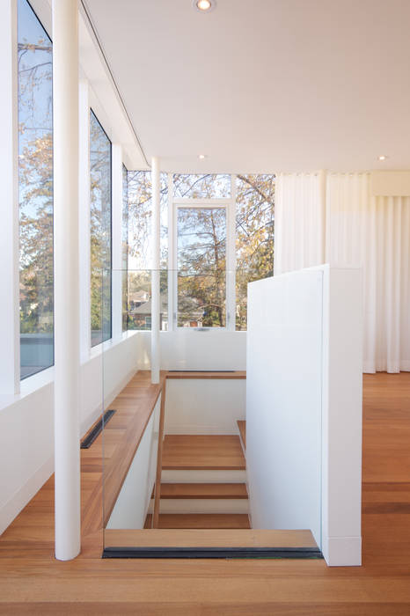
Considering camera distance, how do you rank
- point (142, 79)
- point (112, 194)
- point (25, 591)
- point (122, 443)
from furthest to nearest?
point (112, 194) → point (142, 79) → point (122, 443) → point (25, 591)

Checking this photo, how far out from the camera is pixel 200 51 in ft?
7.72

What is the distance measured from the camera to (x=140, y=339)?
1.83m

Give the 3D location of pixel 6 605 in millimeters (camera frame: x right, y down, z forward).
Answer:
(-585, 878, 1105)

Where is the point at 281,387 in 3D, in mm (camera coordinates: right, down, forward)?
(379, 397, 1868)

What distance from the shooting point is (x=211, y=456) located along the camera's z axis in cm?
238

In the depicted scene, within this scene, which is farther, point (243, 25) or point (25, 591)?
point (243, 25)

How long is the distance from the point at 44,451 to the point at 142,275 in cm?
104

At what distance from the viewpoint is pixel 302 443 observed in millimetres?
1517

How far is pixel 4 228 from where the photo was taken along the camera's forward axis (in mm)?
1733

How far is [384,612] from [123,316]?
54.6 inches

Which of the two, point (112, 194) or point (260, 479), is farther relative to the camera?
point (112, 194)

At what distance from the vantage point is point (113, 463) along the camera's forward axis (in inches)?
58.5

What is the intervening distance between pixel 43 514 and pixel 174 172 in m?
4.10

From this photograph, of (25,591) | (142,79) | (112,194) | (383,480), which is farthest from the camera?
(112,194)

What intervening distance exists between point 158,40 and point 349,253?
372 centimetres

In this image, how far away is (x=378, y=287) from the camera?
5.10 metres

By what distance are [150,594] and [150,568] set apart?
0.39 ft

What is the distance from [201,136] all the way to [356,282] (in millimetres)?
2917

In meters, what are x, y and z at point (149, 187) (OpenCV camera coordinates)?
(-0.74, -1.60, 5.00)

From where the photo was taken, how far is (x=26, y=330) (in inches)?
82.0

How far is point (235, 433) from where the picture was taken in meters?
2.41

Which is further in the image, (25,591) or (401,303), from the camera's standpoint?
(401,303)
